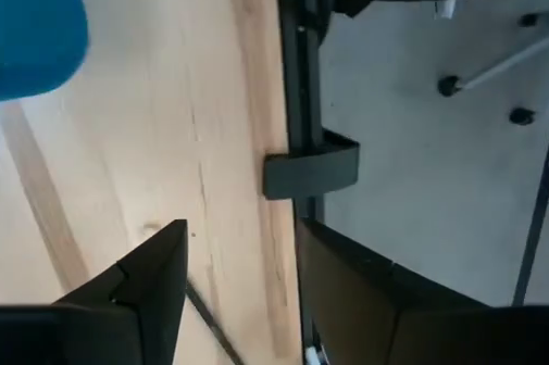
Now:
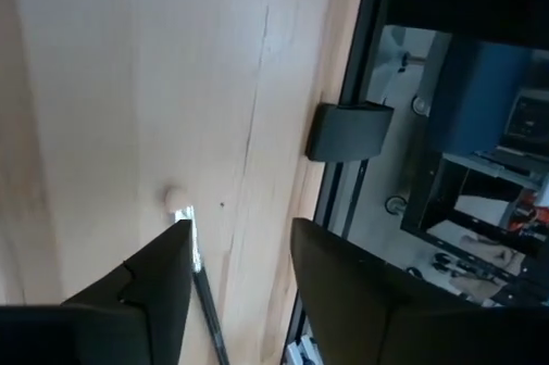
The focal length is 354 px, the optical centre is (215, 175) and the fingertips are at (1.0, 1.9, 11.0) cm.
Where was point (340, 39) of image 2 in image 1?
[270, 108]
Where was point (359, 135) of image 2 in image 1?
[322, 172]
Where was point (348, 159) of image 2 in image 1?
[318, 192]
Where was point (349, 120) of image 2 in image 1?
[305, 164]
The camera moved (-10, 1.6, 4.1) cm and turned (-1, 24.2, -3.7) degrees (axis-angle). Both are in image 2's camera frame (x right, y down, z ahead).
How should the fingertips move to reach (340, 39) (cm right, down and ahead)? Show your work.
Match in image 1: (270, 108)
Lens distortion: small
Corrected for the turn = (270, 108) rotated by (1, -24.2, 3.7) degrees = (122, 99)
Parallax in x = 122 - 340 = -218 px
Pixels from centre = 122 - 215 = -93 px
Depth = (focal length * move right - pixels from centre * move ahead) / parallax = (354 * (-10) - (-93) * 4.1) / (-218) = (-3540 - (-381.3)) / (-218) = -3158.7 / (-218) = 14.5 cm
Right of the camera = (x - centre x) * depth / focal length = (340 - 215) * 14.5 / 354 = 5.1 cm
Down from the camera = (y - centre y) * depth / focal length = (39 - 175) * 14.5 / 354 = -5.6 cm
From the fingertips = (right, down, depth) - fingertips = (5.1, -5.6, 14.5) - (1.0, 1.9, 11.0) = (4.1, -7.5, 3.5) cm
Between the fingers? no
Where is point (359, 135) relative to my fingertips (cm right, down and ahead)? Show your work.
Match in image 1: (322, 172)
Lens distortion: small
Corrected for the turn = (322, 172) rotated by (1, -24.2, 3.7) degrees = (169, 168)
Parallax in x = 169 - 359 = -190 px
Pixels from centre = 169 - 215 = -46 px
Depth = (focal length * move right - pixels from centre * move ahead) / parallax = (354 * (-10) - (-46) * 4.1) / (-190) = (-3540 - (-188.6)) / (-190) = -3351.4 / (-190) = 17.6 cm
Right of the camera = (x - centre x) * depth / focal length = (359 - 215) * 17.6 / 354 = 7.2 cm
Down from the camera = (y - centre y) * depth / focal length = (135 - 175) * 17.6 / 354 = -2.0 cm
From the fingertips = (right, down, depth) - fingertips = (7.2, -2.0, 17.6) - (1.0, 1.9, 11.0) = (6.2, -3.9, 6.6) cm
Between the fingers? no
